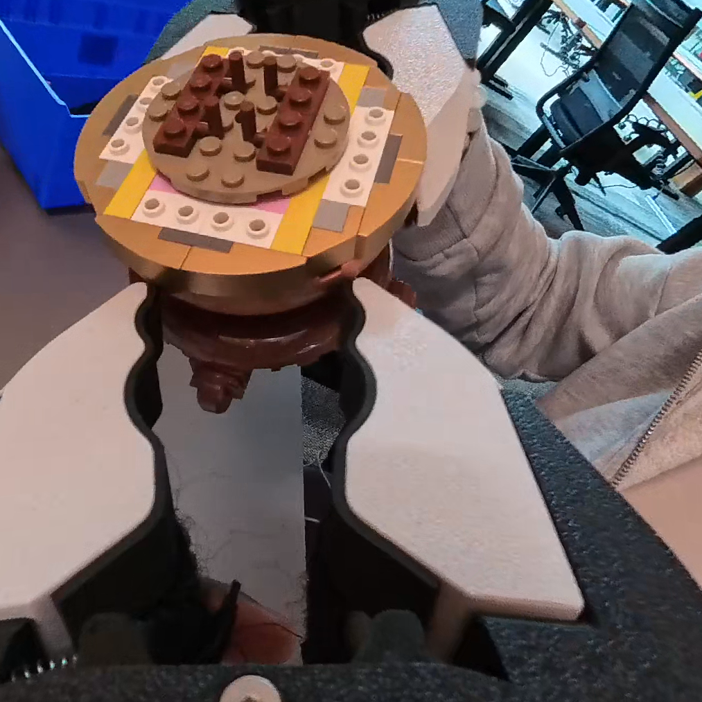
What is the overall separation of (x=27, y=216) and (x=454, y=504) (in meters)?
0.43

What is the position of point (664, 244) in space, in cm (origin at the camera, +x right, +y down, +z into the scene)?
(133.4, -49.0, 275.8)

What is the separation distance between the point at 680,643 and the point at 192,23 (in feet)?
0.71

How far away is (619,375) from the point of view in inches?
15.32

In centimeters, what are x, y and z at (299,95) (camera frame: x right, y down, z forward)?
(-1.3, -5.9, 12.5)

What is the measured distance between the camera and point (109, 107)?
0.13 meters

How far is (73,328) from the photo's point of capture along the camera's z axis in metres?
0.10

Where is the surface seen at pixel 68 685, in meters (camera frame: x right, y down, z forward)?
(-0.027, 0.031, 0.049)

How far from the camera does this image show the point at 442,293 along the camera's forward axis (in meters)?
0.38

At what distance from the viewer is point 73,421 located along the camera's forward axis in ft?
0.27

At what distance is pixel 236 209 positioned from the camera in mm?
116

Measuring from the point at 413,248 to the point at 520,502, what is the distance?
0.930 feet

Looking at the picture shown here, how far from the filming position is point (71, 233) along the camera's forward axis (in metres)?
0.41

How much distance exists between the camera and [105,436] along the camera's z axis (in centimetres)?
8.0

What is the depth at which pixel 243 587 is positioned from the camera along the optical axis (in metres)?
0.34
